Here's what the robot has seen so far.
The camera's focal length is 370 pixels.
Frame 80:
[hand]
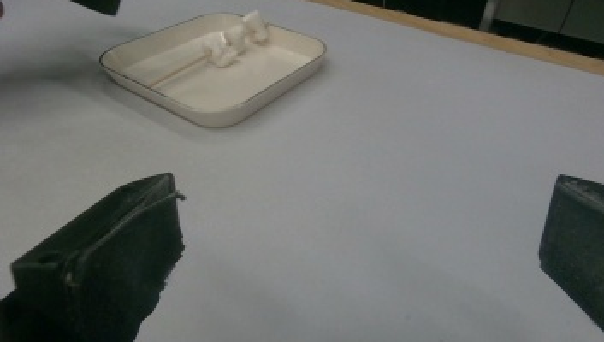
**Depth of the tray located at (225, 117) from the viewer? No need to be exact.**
about 10 in

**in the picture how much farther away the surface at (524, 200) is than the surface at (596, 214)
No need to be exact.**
about 6 in

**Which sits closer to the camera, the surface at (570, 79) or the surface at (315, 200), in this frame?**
the surface at (315, 200)

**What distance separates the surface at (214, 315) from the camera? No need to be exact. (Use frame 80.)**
about 6 in

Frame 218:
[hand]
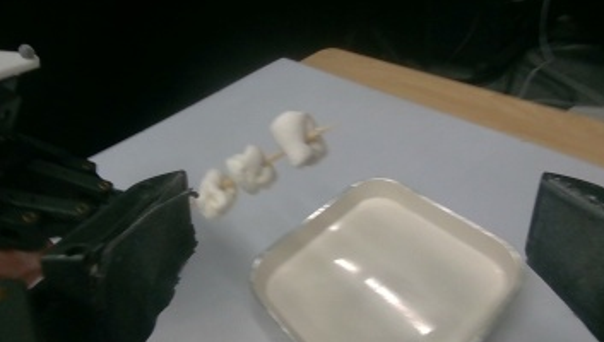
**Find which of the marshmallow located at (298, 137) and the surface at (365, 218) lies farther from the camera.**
the surface at (365, 218)

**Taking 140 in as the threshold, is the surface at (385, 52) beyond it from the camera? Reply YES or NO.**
NO

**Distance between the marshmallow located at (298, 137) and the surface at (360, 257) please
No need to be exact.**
about 6 in

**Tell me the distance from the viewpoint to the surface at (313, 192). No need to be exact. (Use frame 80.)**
about 9 in

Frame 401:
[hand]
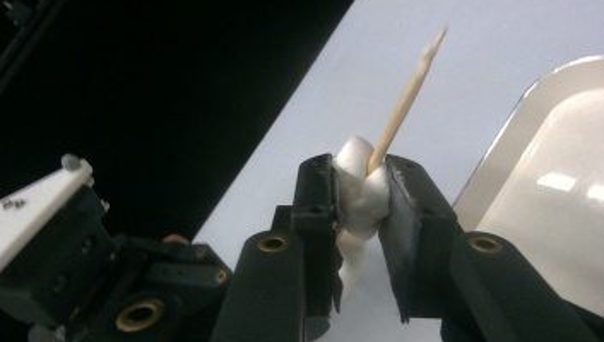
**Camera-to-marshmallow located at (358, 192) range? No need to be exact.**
about 4 in

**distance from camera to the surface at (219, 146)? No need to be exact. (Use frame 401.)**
about 42 in

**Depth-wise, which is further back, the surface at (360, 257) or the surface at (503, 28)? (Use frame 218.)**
the surface at (503, 28)

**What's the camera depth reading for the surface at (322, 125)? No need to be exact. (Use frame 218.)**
about 17 in

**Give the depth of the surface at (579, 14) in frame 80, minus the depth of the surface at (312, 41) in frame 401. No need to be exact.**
10 in

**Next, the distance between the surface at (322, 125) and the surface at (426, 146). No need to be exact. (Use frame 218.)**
about 5 in

